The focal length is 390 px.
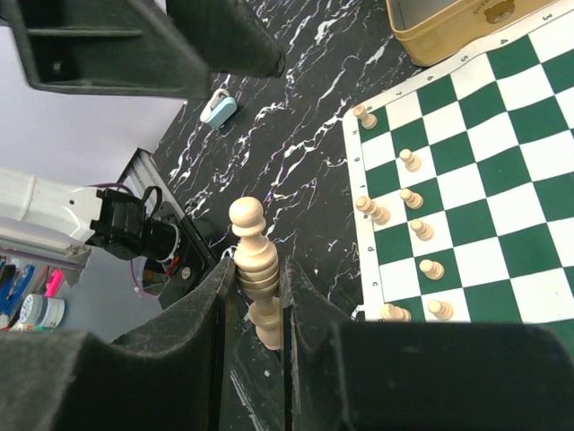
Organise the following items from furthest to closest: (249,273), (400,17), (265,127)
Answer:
(265,127), (400,17), (249,273)

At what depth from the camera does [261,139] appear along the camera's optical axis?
1.911ft

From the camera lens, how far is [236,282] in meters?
0.141

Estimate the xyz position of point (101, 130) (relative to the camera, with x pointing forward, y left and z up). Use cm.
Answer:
(77.5, 37.4, 17.1)

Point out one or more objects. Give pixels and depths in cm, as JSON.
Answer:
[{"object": "tan tin", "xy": [454, 27], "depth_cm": 38.6}]

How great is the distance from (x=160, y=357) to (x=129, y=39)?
14.9 cm

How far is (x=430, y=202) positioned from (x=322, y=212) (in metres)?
0.129

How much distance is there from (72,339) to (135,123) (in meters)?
0.846

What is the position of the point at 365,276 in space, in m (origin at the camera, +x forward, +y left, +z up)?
(0.397, -0.080, -0.062)

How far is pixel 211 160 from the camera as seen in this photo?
65.3cm

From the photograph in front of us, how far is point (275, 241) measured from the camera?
0.496 meters

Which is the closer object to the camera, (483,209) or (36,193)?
(483,209)

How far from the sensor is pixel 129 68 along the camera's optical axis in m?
0.161

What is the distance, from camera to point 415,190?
392 mm

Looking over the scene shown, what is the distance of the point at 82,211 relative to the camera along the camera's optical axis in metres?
0.503

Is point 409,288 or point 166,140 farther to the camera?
point 166,140

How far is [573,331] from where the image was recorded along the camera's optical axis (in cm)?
27.6

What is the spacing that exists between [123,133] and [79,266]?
314 millimetres
